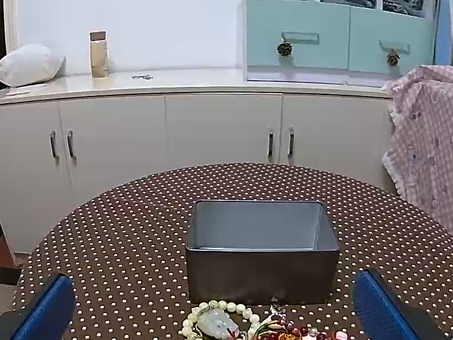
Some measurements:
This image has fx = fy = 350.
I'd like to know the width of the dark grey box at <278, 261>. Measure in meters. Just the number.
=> 0.136
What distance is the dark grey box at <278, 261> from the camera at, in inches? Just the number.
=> 11.6
